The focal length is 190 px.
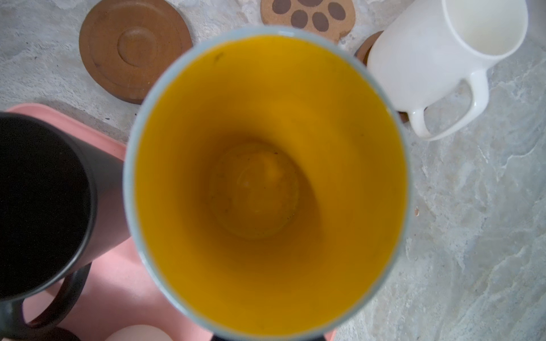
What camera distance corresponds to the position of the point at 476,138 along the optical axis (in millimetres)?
261

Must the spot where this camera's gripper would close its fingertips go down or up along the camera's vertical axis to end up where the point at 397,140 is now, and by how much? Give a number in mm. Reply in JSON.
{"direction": "up", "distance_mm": 63}

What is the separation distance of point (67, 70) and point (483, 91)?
394 millimetres

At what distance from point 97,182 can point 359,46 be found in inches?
11.97

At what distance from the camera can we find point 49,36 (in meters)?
0.201

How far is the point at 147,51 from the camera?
0.675 ft

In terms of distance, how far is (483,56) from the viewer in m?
0.150

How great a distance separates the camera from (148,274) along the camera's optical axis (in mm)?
196

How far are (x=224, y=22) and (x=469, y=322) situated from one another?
45.9cm

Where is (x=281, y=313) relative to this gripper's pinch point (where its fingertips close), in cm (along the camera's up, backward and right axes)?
(1.3, 3.4, 0.7)

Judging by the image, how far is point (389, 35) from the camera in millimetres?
197

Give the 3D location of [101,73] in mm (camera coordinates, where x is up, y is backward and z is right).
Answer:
(105, -196, -164)

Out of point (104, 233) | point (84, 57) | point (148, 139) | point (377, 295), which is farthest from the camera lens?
point (377, 295)

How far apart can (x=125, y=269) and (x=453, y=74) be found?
350mm

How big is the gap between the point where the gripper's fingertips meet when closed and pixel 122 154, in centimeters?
19.1

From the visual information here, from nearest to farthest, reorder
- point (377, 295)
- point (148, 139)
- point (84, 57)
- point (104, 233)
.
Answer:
1. point (148, 139)
2. point (104, 233)
3. point (84, 57)
4. point (377, 295)

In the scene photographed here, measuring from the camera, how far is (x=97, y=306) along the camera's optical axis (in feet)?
0.621

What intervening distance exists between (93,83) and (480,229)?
493 mm

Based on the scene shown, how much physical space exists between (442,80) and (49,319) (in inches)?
14.27

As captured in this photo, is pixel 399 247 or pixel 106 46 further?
pixel 106 46

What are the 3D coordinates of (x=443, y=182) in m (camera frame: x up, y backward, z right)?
(0.001, -0.250, 0.236)

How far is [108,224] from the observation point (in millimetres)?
115

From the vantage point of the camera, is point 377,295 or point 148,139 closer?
point 148,139

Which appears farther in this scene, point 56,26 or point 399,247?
point 56,26

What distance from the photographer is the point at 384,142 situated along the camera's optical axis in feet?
0.211

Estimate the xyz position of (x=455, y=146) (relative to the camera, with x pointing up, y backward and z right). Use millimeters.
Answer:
(47, -256, 256)

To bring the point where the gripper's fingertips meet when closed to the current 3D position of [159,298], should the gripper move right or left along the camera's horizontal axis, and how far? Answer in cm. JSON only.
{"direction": "left", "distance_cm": 10.5}
